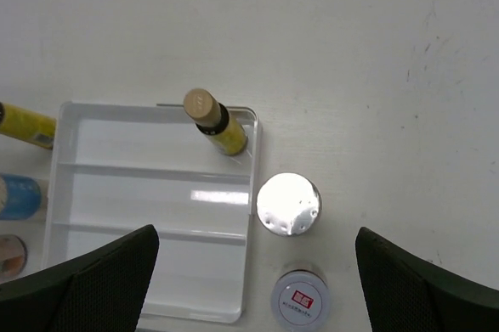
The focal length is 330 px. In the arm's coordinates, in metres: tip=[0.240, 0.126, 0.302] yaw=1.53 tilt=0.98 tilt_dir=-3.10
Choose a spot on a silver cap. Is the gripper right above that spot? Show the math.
Silver cap: pixel (289, 203)
Going straight down, the gripper lands at: (283, 231)
Gap right in the image ≈ 0.005 m
Gap up in the image ≈ 0.024 m
Image right, in the arm's axes = (cos(yaw), sin(yaw)) = (cos(1.53), sin(1.53)) = (0.041, 0.999)
Image up, in the arm's axes = (-sin(yaw), cos(yaw)) = (-0.999, 0.041)
Move = gap right · image right + gap up · image up = 0.005 · (0.041, 0.999) + 0.024 · (-0.999, 0.041) = (-0.024, 0.006) m
New position = tip + move = (0.240, 0.126) + (-0.024, 0.006) = (0.216, 0.132) m
Length of the move = √((-0.024)² + 0.006²) = 0.025 m
Lined up (within 0.02 m)? 0.025 ≥ 0.02, so no
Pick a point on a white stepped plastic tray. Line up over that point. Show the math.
White stepped plastic tray: pixel (134, 166)
Going straight down, the gripper lands at: (283, 231)
Gap right in the image ≈ -0.220 m
Gap up in the image ≈ 0.085 m
Image right, in the arm's axes = (cos(yaw), sin(yaw)) = (cos(1.53), sin(1.53)) = (0.041, 0.999)
Image up, in the arm's axes = (-sin(yaw), cos(yaw)) = (-0.999, 0.041)
Move = gap right · image right + gap up · image up = -0.220 · (0.041, 0.999) + 0.085 · (-0.999, 0.041) = (-0.094, -0.216) m
New position = tip + move = (0.240, 0.126) + (-0.094, -0.216) = (0.146, -0.090) m
Length of the move = √((-0.094)² + (-0.216)²) = 0.236 m
Already lined up (within 0.02 m)? 0.236 ≥ 0.02, so no
